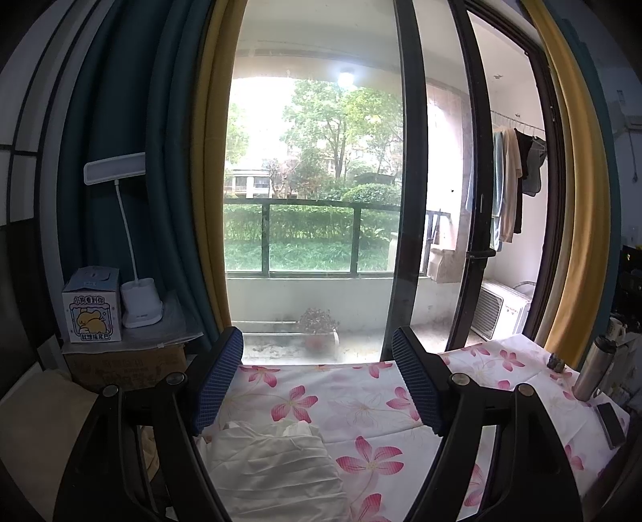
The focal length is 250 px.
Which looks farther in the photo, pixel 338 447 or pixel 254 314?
pixel 254 314

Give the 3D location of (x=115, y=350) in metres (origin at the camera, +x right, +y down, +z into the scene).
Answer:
(-0.350, 0.152, 0.301)

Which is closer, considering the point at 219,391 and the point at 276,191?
the point at 219,391

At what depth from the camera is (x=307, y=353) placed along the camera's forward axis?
70.5cm

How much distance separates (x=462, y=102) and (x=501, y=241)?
41.49 inches

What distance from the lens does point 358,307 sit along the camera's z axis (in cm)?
68.7

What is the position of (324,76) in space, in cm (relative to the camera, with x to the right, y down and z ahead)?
(1.8, -48.1, 50.6)

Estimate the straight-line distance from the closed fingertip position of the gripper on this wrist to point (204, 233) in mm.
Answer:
339

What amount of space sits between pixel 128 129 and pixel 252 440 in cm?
59.5

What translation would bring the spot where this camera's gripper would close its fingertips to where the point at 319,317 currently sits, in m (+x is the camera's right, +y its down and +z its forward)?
(0.007, 0.119, 0.554)

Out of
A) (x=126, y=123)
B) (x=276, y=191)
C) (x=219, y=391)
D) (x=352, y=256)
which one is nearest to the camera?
(x=219, y=391)

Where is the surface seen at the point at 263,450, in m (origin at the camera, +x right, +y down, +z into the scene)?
(-0.073, 0.256, 0.261)

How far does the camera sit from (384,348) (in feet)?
2.31

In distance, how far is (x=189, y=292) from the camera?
0.43 meters

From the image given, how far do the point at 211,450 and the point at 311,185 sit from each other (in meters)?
0.58

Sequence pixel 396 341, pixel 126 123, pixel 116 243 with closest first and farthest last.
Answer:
pixel 396 341 < pixel 126 123 < pixel 116 243

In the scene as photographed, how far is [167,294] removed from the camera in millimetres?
486

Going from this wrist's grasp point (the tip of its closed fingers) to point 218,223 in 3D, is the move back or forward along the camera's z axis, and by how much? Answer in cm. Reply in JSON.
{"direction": "forward", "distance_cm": 26.6}

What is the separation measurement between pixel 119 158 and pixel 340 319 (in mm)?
685

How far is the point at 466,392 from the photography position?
0.06m

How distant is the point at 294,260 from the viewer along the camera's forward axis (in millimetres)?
633

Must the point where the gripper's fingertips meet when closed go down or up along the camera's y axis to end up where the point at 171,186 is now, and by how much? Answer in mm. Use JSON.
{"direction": "up", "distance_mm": 165}

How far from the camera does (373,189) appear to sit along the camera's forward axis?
602mm

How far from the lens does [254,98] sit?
497mm

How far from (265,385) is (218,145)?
0.48 m

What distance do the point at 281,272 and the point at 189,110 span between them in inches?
17.55
